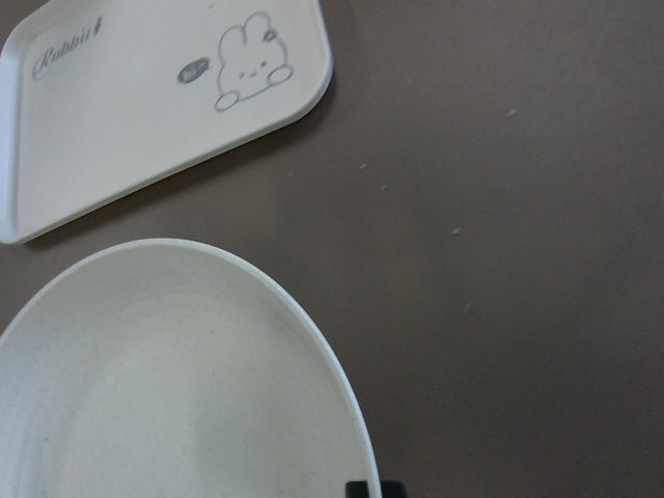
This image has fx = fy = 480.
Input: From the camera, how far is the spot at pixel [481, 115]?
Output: about 0.240 metres
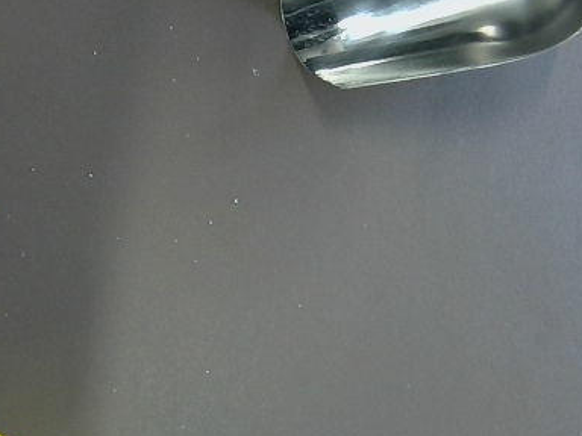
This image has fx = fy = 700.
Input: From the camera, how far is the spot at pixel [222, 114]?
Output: about 0.336 metres
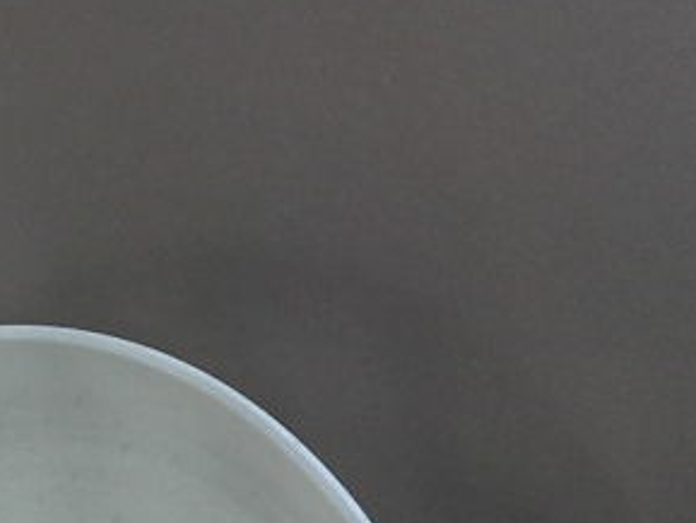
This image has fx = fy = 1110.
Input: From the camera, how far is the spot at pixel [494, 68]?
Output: about 0.228 metres
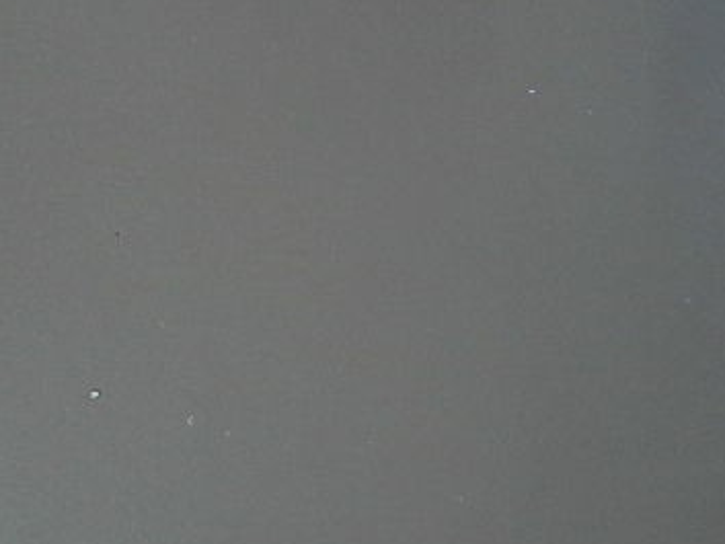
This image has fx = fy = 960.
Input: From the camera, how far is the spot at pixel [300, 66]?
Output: about 0.362 metres
